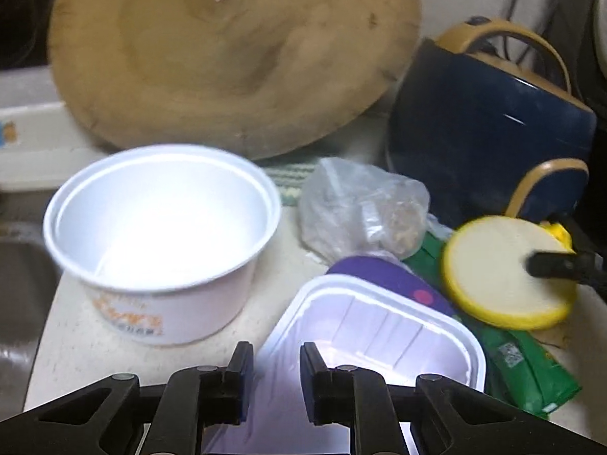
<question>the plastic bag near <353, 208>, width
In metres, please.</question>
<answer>My estimate is 0.104 metres.</answer>
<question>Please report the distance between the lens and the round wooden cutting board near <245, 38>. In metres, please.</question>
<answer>It's roughly 0.333 metres from the lens.</answer>
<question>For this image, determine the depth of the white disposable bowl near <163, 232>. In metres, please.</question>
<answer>Somewhere near 0.301 metres.</answer>
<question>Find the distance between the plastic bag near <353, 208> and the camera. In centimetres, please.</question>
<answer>Roughly 27.7 centimetres.</answer>
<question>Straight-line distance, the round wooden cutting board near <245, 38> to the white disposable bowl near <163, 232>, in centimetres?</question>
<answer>Straight line: 20.8 centimetres.</answer>
